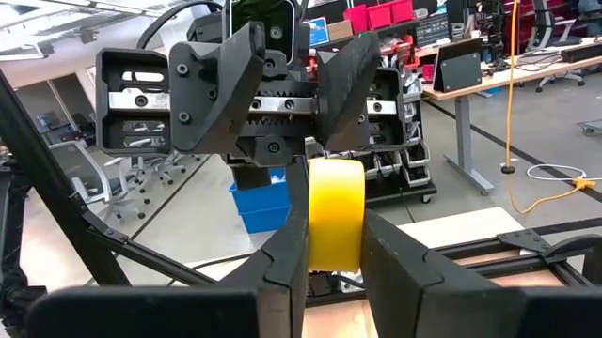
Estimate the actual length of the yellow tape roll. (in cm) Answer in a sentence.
The length of the yellow tape roll is about 3.6 cm.
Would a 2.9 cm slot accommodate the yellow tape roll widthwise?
Yes.
